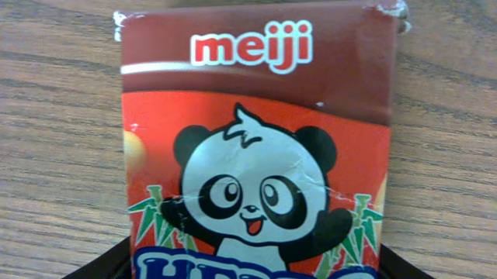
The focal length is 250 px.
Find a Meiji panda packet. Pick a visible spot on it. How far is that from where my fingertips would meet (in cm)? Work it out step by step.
Where the fingertips would meet: at (247, 228), depth ≈ 9.5 cm
Meiji panda packet: at (258, 80), depth ≈ 5.4 cm
Forward = object depth − fingertip depth = 5.4 − 9.5 = -4.1 cm
Right of the fingertips ≈ 0.3 cm
Down from the fingertips ≈ -4.6 cm
Distance = √(forward² + right² + down²) = √((-4.1)² + 0.3² + (-4.6)²) = 6.2 cm
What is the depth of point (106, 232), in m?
0.11
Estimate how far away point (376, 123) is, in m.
0.05
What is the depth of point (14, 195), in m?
0.11
